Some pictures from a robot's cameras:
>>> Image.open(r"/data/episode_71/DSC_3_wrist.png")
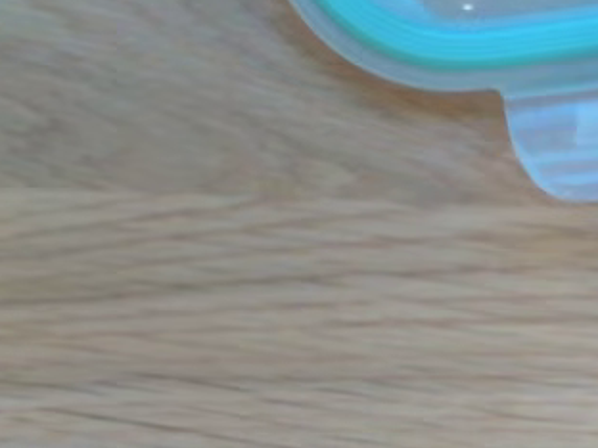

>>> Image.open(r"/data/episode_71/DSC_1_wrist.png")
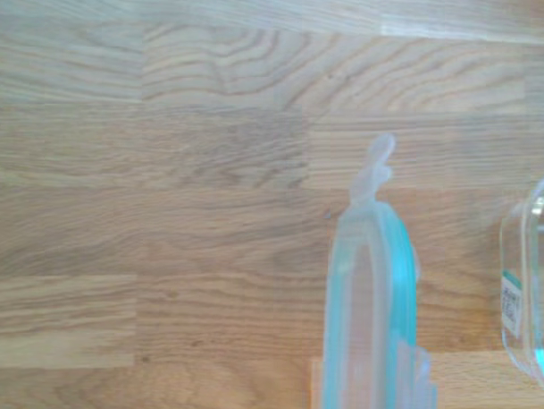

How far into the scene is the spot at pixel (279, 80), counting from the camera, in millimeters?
337 mm
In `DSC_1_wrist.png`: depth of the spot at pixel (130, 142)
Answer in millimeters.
318 mm
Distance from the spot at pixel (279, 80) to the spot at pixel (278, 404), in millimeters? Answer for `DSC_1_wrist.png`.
194 mm
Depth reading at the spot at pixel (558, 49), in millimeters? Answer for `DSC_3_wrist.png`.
217 mm
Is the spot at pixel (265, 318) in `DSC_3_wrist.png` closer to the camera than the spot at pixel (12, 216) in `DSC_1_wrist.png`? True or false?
true
